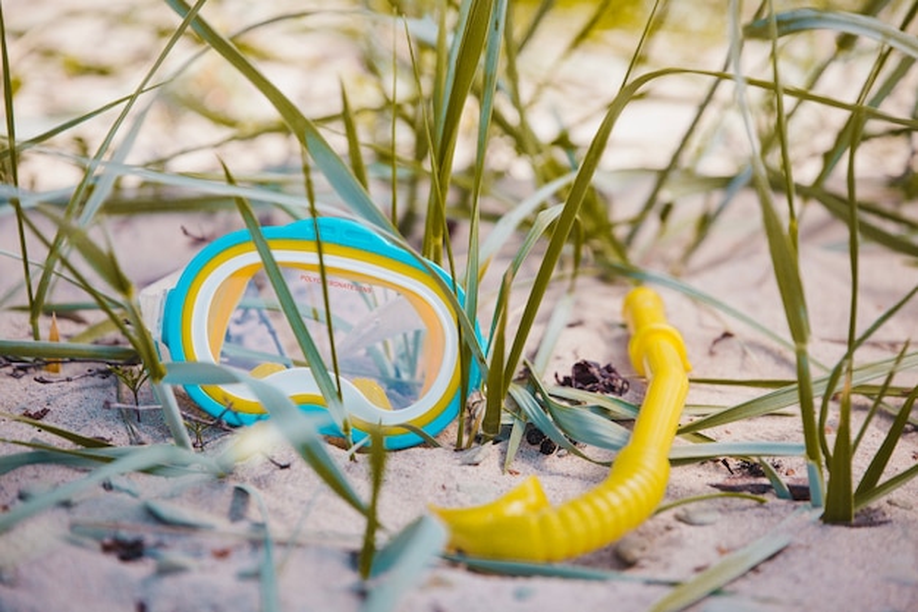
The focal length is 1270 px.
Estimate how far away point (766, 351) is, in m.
0.75
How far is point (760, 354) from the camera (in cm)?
74.6
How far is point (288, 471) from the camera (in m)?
0.56
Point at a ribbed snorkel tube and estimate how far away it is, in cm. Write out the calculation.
Pixel: (625, 477)
Edge pixels: (513, 559), (684, 342)
Span in the image = √((684 − 513)² + (559 − 342)²) = 276 px
Actual span ≈ 11.1 cm
Distance from the camera = focal length × actual span / span in the image = 1270 × 11.1 / 276 = 51.1 cm
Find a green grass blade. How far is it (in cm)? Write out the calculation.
Pixel: (295, 320)
Edge pixels: (239, 200), (348, 438)
Span in the image = √((348 − 239)² + (438 − 200)²) = 262 px
Actual span ≈ 11.6 cm
Distance from the camera = focal length × actual span / span in the image = 1270 × 11.6 / 262 = 56.2 cm
